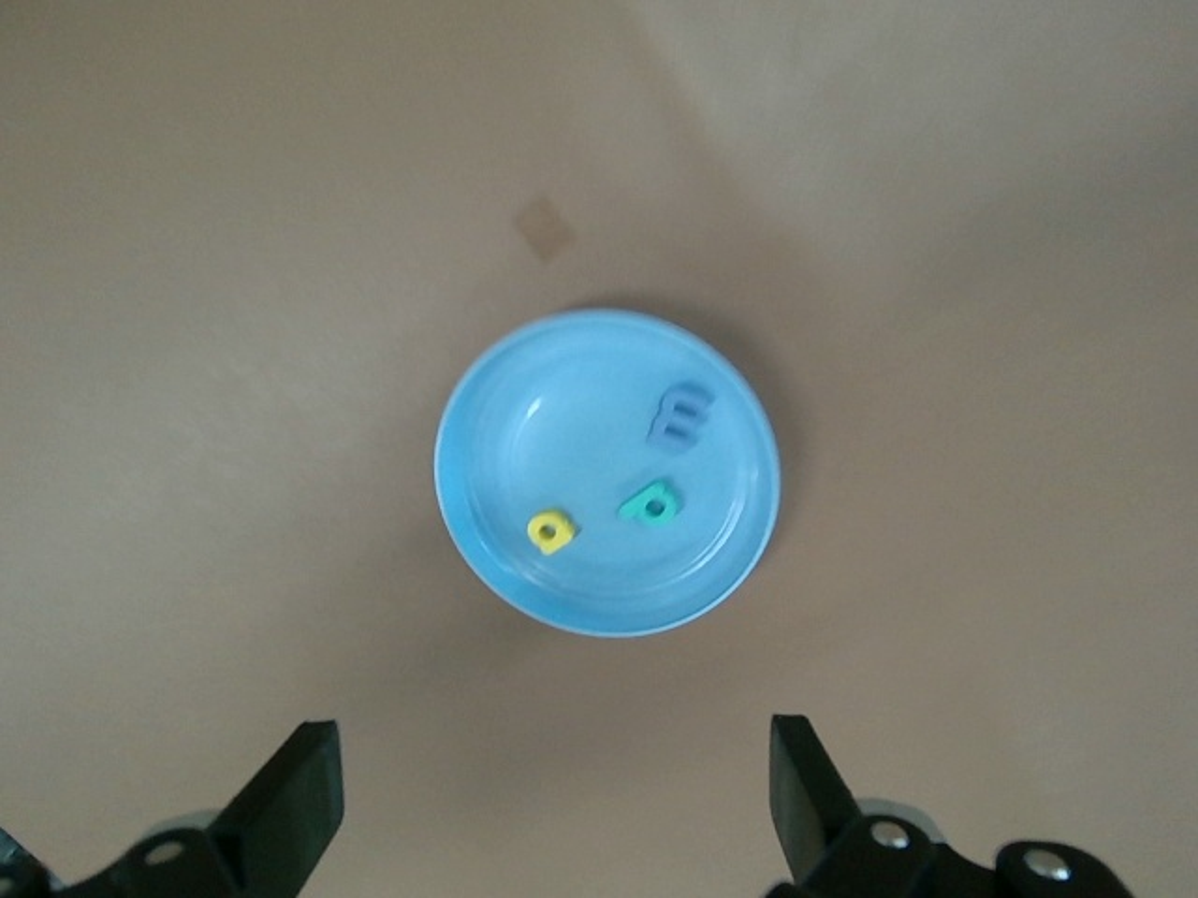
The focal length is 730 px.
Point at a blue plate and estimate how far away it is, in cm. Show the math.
Pixel: (609, 481)
Opposite edges: (435, 473), (777, 473)
Span in the image = 777 − 435 = 342 px
Physical span ≈ 19.7 cm
Distance from the camera = focal length × physical span / span in the image = 730 × 19.7 / 342 = 42.0 cm
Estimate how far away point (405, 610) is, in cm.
49.5
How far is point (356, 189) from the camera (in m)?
0.402
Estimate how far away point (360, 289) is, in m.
0.421
